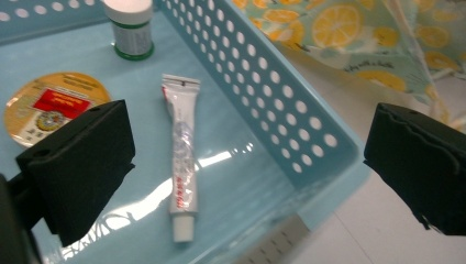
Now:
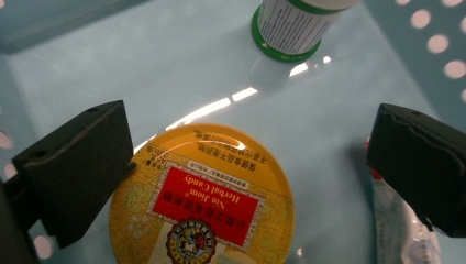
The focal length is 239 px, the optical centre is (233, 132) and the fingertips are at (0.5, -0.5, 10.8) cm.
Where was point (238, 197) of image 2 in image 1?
[80, 101]
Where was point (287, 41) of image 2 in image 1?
[125, 46]
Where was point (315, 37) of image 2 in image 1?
[139, 44]
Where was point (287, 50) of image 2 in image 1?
[128, 52]
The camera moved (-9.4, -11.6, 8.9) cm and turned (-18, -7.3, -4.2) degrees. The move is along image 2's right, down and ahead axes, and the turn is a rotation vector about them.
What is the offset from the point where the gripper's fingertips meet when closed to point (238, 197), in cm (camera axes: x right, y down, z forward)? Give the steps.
Match in image 1: (80, 101)
Lens distortion: small
With the camera's turn undone = (80, 101) rotated by (18, 7.3, 4.2) degrees = (113, 13)
Shift in y = 13 − 197 = -184 px
Pixels from centre = 13 − 132 = -119 px
Depth = (focal length × move down − pixels from centre × move ahead) / shift = (239 × (-11.6) − (-119) × 8.9) / (-184) = (-2772.4 − (-1059.1)) / (-184) = -1713.3 / (-184) = 9.3 cm
Right of the camera = (x − centre x) × depth / focal length = (238 − 233) × 9.3 / 239 = 0.2 cm
Down from the camera = (y − centre y) × depth / focal length = (197 − 132) × 9.3 / 239 = 2.5 cm
Offset = (right, down, depth) − fingertips = (0.2, 2.5, 9.3) − (0.5, -0.5, 10.8) = (-0.3, 3.0, -1.5) cm
Is that point where the fingertips would close? no
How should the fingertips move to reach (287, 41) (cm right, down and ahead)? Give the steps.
Match in image 1: (125, 46)
Lens distortion: small
With the camera's turn undone = (125, 46) rotated by (18, 7.3, 4.2) degrees = (154, -54)
Shift in x = 154 − 287 = -133 px
Pixels from centre = 154 − 233 = -79 px
Depth = (focal length × move right − pixels from centre × move ahead) / shift = (239 × (-9.4) − (-79) × 8.9) / (-133) = (-2246.6 − (-703.1)) / (-133) = -1543.5 / (-133) = 11.6 cm
Right of the camera = (x − centre x) × depth / focal length = (287 − 233) × 11.6 / 239 = 2.6 cm
Down from the camera = (y − centre y) × depth / focal length = (41 − 132) × 11.6 / 239 = -4.4 cm
Offset = (right, down, depth) − fingertips = (2.6, -4.4, 11.6) − (0.5, -0.5, 10.8) = (2.1, -3.9, 0.8) cm
Is that point where the fingertips would close? no
